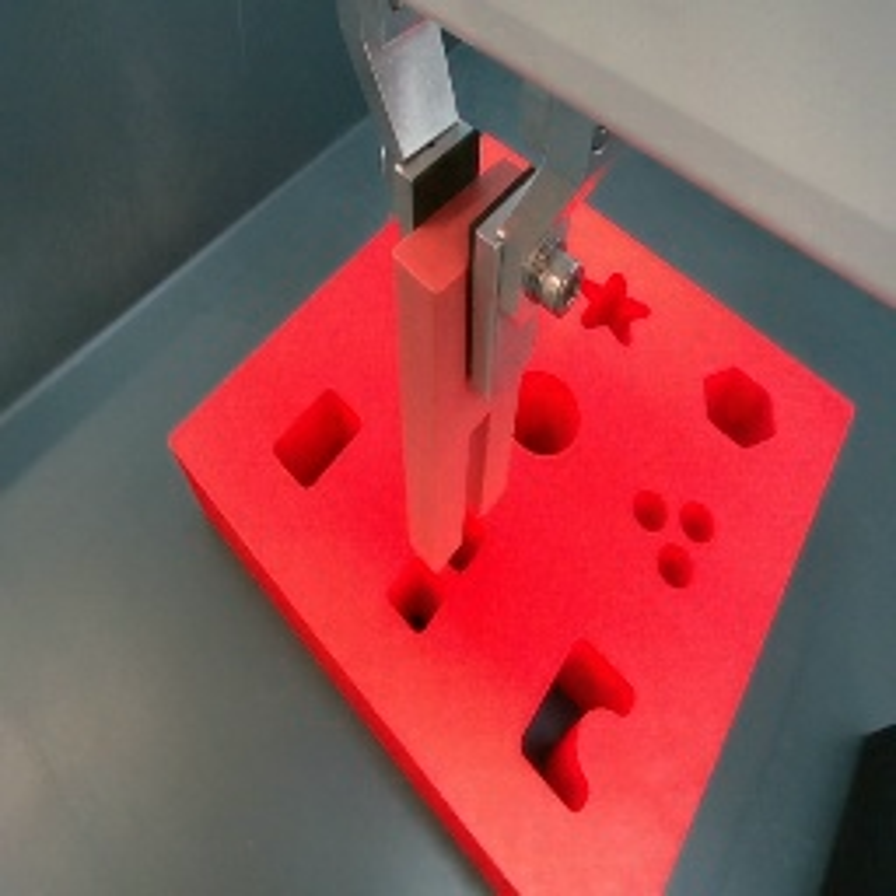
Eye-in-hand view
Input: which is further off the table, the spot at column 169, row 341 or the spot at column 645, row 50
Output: The spot at column 645, row 50.
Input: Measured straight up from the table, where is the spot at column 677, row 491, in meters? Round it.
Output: Approximately 0.05 metres.
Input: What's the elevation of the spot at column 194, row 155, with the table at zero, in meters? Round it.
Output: Approximately 0.04 metres.
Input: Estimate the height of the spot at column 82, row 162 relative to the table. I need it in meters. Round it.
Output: Approximately 0.06 metres.
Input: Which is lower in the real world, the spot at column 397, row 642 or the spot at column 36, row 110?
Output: The spot at column 397, row 642.
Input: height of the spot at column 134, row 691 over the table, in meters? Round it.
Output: Approximately 0.00 metres.
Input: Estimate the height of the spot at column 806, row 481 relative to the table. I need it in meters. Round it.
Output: Approximately 0.05 metres.
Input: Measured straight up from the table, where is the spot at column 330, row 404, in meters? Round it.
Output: Approximately 0.04 metres.
